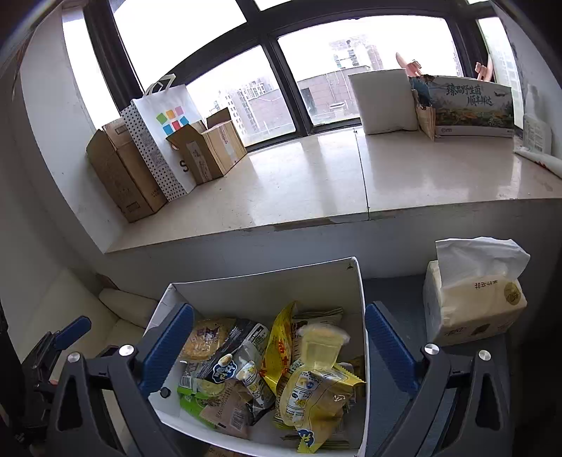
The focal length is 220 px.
**Question:** Which one is closer up, point (433, 305) or point (223, 299)?
**Answer:** Point (433, 305)

**Question:** How distant is point (433, 123) from point (298, 289)?
**Answer:** 18.3 inches

**Question:** Camera-to-point (406, 79) range?
**Answer:** 13.8 inches

**Question:** So which is further, point (298, 289) or point (433, 123)?
**Answer:** Point (433, 123)

**Question:** Compute the depth of point (308, 71) in camera coordinates.
**Answer:** 22.5 inches

**Question:** Give the 3D distance separating point (223, 299) and point (433, 305).
**Answer:** 11.5 inches

**Question:** Would point (219, 101) be more than 10 inches from the camera in this shot? Yes or no?
**Answer:** Yes

